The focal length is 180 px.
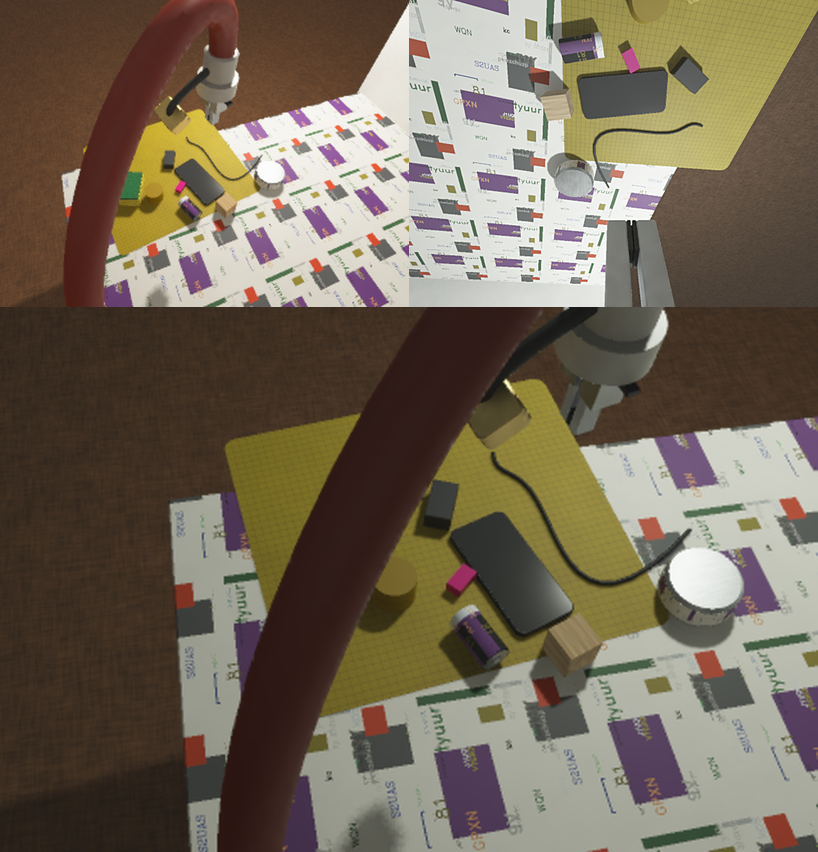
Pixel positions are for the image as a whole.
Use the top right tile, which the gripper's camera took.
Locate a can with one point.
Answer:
(574, 178)

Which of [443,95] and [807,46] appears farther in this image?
[807,46]

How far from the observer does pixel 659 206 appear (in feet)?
4.819

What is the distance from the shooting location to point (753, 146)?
1.204 m

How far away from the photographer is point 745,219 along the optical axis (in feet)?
5.353

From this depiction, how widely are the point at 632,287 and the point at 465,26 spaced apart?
2747 mm

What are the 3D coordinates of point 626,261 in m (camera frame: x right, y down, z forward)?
(0.006, 0.049, 0.081)

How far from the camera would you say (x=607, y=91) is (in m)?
0.310

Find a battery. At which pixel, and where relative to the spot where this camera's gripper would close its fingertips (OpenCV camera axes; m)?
(581,47), offset (-0.054, -0.193, 0.147)

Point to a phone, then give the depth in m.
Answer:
[624, 94], 0.314 m

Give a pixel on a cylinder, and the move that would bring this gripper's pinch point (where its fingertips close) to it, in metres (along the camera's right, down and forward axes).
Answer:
(647, 10), offset (0.035, -0.231, 0.128)

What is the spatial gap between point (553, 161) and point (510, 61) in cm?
19.9

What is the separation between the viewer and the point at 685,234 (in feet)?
5.562

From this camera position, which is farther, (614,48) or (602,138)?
(602,138)

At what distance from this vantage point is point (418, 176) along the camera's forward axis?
1.288ft

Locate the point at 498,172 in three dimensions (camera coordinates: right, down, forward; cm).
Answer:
(-25.6, 4.4, 39.9)

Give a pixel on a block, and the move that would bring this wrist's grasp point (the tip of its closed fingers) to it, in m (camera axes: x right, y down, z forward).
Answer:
(557, 104), offset (-0.099, -0.122, 0.181)

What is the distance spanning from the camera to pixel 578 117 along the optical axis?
1.116 feet

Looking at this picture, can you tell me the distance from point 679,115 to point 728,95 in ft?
0.304

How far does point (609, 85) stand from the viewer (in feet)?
1.000

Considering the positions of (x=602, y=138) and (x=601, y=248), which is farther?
(x=601, y=248)

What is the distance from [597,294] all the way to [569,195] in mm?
544
